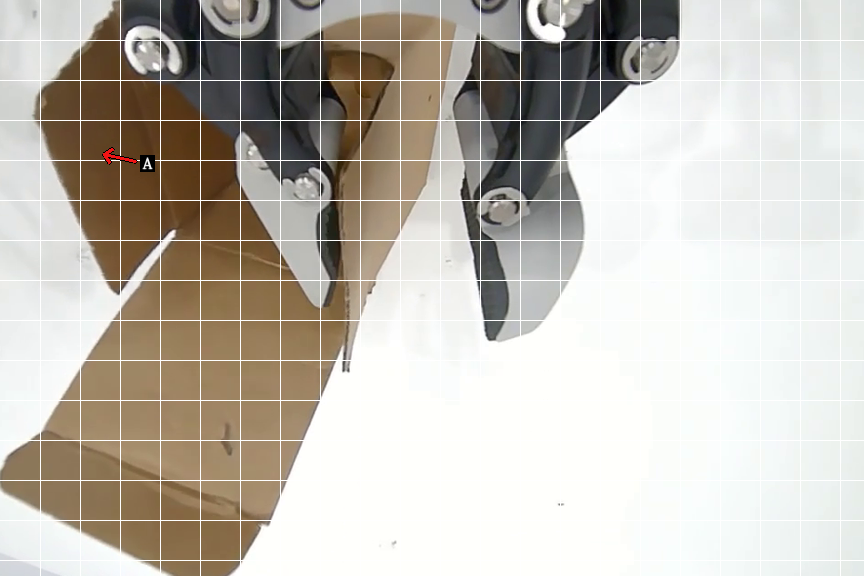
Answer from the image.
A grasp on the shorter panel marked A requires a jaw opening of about 2.9 centimeters.
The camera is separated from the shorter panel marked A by 12.1 centimeters.
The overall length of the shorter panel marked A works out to 6.6 centimeters.
